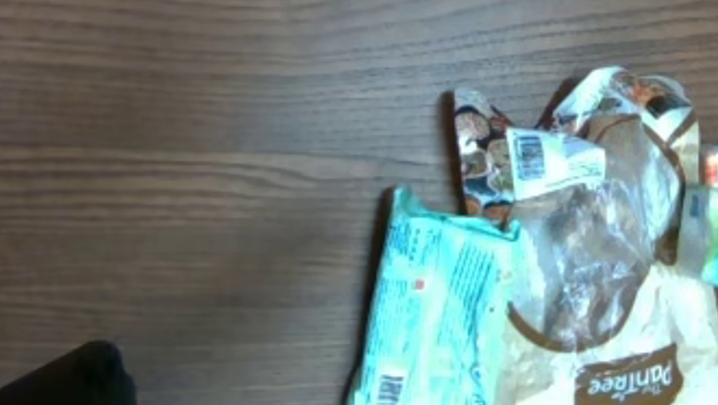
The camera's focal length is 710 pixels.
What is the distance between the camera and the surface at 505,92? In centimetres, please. ~38.7 cm
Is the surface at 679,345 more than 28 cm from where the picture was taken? yes
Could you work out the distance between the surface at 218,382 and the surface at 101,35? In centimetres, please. ~18.1 cm
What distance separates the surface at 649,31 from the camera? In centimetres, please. ~39.3 cm
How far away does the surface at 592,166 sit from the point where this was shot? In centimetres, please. ~35.4 cm
